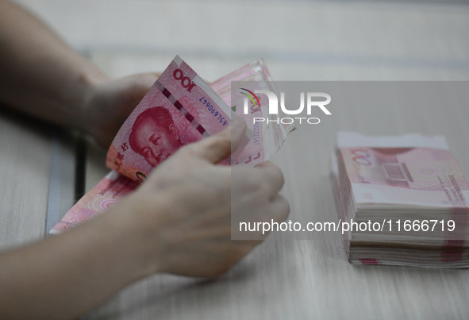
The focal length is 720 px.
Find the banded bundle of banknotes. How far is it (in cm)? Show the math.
Position in the image: (178, 128)
Opposite edges: (50, 230), (269, 80)
Size in the image = sqrt((269 - 50)**2 + (230 - 80)**2) = 265 px
True size ~ 14.9 cm
Distance = focal length * true size / size in the image = 720 * 14.9 / 265 = 40.5 cm
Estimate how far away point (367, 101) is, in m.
0.511
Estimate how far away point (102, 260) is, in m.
0.347
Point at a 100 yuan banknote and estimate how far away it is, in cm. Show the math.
Position in the image: (167, 121)
Opposite edges: (114, 169), (208, 85)
Size in the image = sqrt((208 - 114)**2 + (169 - 85)**2) = 126 px
True size ~ 7.0 cm
Distance = focal length * true size / size in the image = 720 * 7.0 / 126 = 40.0 cm
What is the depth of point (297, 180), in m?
0.446
